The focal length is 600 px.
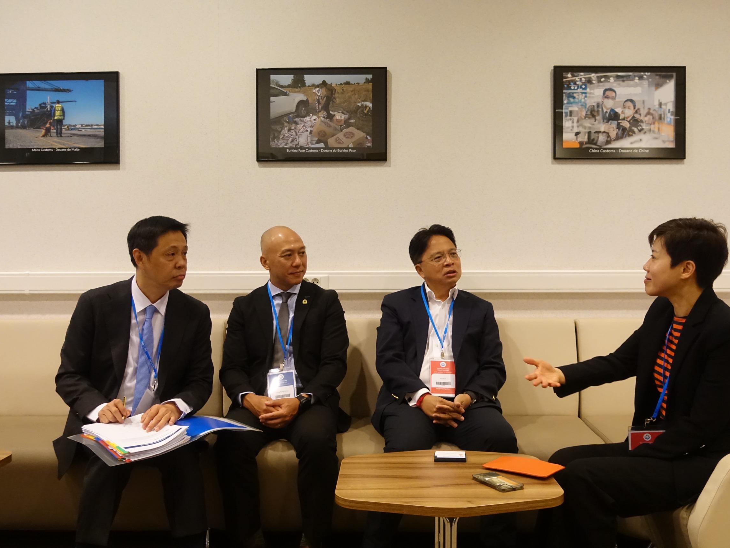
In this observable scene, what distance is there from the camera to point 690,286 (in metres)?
2.19

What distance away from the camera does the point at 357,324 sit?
329 cm

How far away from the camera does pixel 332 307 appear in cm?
305

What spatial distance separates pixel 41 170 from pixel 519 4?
9.81 feet

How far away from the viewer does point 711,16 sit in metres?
3.47

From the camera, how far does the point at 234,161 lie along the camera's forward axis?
11.8ft

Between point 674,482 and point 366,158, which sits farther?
point 366,158

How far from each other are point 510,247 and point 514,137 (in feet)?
2.13

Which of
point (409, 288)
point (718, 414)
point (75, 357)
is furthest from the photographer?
point (409, 288)

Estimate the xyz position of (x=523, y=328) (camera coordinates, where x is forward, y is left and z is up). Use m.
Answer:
(3.28, -0.87, -0.30)

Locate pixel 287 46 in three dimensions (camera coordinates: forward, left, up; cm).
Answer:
(355, 46, 134)

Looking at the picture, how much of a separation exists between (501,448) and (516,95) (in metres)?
2.06

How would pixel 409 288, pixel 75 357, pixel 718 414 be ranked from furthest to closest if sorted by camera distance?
pixel 409 288
pixel 75 357
pixel 718 414

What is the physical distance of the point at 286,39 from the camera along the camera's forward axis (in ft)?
11.6

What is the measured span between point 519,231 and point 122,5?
2697mm

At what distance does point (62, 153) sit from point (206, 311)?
158cm

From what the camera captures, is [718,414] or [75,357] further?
[75,357]

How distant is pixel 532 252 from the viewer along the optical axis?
11.6 ft

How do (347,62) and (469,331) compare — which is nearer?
(469,331)

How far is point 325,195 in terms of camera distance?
3.57 metres

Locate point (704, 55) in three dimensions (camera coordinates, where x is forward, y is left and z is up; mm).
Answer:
(3475, -1983, 1274)

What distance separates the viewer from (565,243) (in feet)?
11.6

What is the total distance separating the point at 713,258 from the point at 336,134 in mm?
2124
